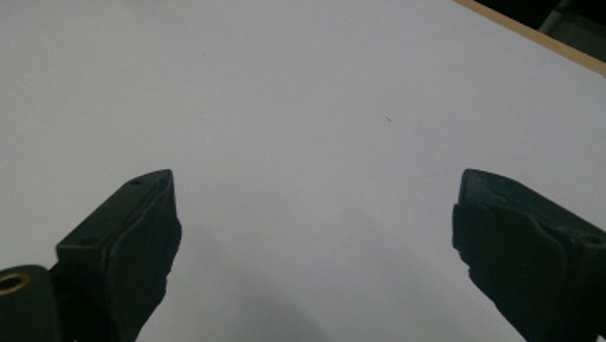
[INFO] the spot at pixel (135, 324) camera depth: 6.8cm
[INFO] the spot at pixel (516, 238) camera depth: 7.5cm
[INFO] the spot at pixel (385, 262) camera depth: 15.5cm
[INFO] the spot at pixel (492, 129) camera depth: 23.9cm
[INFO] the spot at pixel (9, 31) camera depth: 20.2cm
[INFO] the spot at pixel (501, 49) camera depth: 32.7cm
